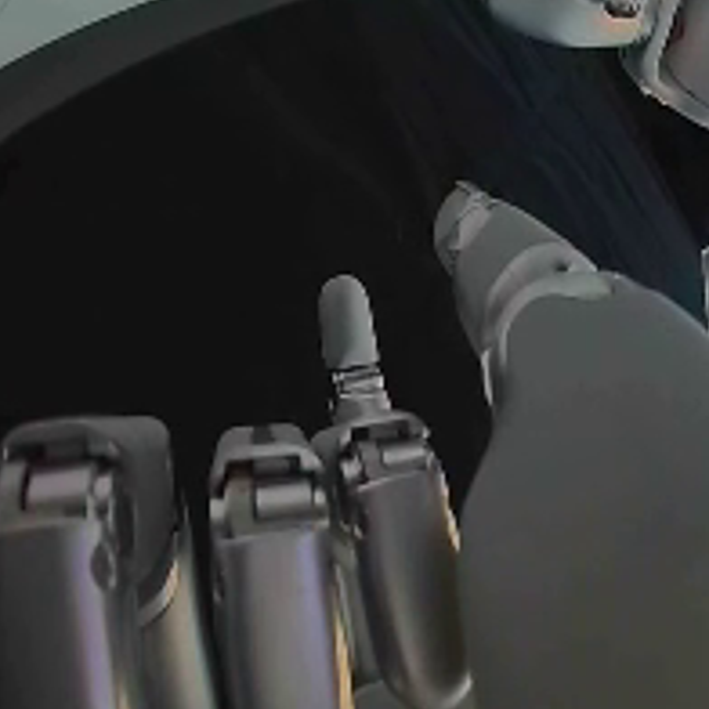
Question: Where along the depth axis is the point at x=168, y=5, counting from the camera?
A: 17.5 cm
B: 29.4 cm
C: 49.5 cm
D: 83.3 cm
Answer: B

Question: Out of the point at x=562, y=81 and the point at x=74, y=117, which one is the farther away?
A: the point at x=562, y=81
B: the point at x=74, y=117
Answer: A

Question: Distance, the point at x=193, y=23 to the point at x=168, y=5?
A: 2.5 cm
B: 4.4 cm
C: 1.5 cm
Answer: B

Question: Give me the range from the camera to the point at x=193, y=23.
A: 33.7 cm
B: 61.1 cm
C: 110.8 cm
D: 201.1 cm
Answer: A

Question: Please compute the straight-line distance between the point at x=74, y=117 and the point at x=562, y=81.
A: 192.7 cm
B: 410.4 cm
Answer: A

